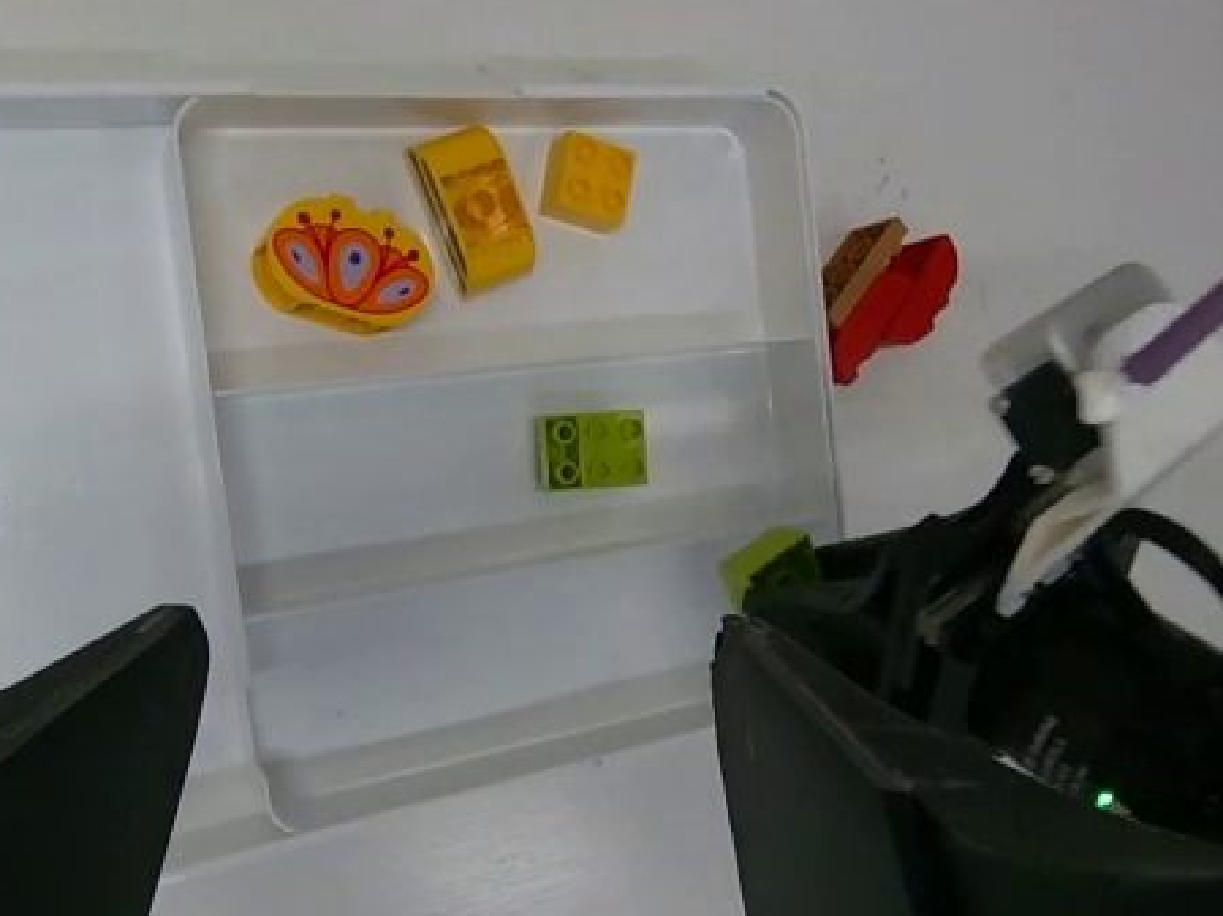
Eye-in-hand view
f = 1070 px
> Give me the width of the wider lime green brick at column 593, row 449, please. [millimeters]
30 mm
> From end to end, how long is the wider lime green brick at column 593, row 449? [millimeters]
About 45 mm.
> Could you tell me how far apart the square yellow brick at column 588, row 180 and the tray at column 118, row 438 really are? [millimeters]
My estimate is 211 mm.
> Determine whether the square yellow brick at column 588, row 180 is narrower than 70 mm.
yes
